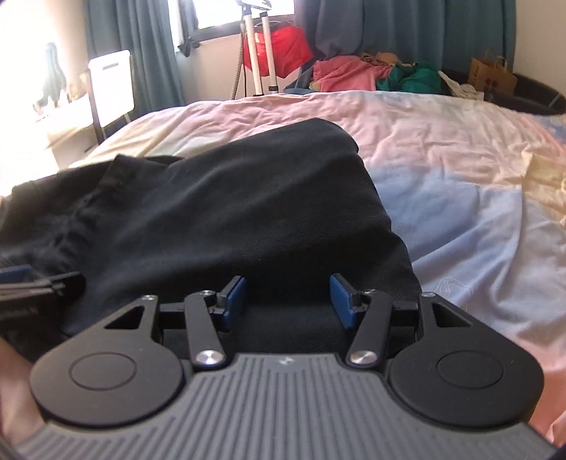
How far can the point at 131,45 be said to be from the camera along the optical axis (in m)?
1.292

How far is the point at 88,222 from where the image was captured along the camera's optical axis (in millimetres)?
216

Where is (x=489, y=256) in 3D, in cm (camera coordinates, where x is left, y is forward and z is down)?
(-18.9, 19.3, 3.2)

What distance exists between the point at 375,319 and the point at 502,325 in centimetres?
17.1

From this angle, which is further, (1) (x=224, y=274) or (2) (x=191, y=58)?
(2) (x=191, y=58)

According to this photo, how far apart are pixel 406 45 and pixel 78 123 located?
1951 mm

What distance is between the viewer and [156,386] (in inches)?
1.71

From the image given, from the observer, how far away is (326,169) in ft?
0.724

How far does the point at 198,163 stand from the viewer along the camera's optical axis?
26.5 centimetres

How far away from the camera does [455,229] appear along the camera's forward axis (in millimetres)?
233

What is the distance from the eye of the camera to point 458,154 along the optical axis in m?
0.359

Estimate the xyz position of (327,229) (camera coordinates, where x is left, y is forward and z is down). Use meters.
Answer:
(-0.028, 0.187, 0.005)

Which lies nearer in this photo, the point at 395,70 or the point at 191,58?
the point at 395,70

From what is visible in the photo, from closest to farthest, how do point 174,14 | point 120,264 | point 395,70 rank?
point 120,264 → point 395,70 → point 174,14

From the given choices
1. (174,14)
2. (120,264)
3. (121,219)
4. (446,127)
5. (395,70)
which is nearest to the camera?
(120,264)

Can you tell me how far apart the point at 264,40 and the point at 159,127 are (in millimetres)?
936

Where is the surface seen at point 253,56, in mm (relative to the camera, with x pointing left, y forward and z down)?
(154, 993, -730)

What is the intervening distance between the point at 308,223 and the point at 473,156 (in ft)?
1.173

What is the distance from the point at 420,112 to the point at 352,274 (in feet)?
1.631

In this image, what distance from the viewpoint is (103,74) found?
900mm

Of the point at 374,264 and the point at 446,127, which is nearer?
the point at 374,264

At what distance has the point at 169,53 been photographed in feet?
4.431

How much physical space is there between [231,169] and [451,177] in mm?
287
